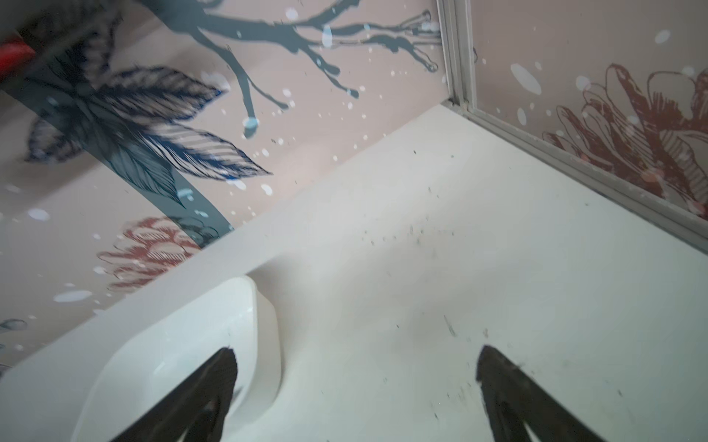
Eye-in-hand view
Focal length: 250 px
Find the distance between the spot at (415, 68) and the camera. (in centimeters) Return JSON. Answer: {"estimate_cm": 52.1}
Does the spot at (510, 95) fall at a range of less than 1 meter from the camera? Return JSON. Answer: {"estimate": true}
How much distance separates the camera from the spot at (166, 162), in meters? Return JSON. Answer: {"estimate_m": 0.466}
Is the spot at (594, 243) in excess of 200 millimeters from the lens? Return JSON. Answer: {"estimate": true}
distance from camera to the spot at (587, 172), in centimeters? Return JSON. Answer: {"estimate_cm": 35.2}
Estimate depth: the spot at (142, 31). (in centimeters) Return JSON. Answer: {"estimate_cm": 36.5}
